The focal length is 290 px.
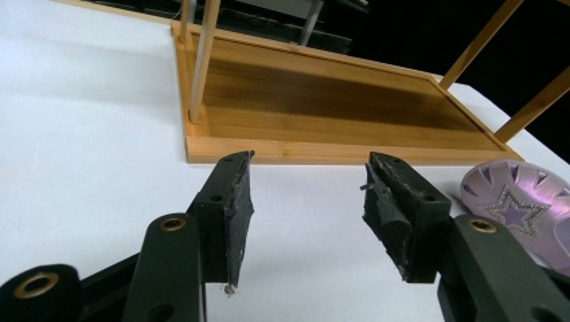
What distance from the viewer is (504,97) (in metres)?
1.217

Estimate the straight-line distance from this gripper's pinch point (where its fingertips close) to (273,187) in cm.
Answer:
12.0

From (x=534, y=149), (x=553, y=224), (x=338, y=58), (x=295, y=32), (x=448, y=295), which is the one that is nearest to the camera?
(x=448, y=295)

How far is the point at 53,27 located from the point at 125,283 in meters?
0.323

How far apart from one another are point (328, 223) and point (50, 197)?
0.590 ft

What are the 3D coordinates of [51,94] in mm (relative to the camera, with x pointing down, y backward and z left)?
(-50, -219, 176)

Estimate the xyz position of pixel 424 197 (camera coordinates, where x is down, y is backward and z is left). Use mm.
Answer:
(10, -76, -37)

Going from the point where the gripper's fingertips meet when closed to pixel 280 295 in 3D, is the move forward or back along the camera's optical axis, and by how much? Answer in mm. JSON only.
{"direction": "forward", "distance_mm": 59}

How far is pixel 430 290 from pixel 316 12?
2.016m

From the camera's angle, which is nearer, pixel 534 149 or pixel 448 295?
pixel 448 295

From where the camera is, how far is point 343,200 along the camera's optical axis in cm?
24.6

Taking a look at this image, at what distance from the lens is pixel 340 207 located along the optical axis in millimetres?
240

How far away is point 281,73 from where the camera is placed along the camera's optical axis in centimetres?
36.1

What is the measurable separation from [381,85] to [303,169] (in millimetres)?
261

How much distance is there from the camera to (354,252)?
0.212m

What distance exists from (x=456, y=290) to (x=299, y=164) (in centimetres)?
19.5

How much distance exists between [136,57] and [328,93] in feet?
0.717

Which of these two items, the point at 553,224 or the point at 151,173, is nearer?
the point at 151,173

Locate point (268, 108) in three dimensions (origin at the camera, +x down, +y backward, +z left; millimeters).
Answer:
(-53, -296, 16)

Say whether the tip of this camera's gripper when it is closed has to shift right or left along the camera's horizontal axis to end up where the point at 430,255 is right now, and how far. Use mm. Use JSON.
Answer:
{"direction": "right", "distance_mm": 29}

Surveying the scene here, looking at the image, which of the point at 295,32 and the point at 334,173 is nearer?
the point at 334,173

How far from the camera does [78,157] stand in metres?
0.190

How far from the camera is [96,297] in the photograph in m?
0.061

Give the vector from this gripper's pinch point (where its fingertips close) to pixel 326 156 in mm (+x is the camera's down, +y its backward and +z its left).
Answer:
(-10, -155, -28)

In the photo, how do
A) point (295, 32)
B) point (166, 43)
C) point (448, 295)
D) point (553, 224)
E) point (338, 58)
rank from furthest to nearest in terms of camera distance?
1. point (295, 32)
2. point (338, 58)
3. point (166, 43)
4. point (553, 224)
5. point (448, 295)

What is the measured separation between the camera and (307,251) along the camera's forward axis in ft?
0.653

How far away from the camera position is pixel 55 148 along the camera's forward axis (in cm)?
18.9
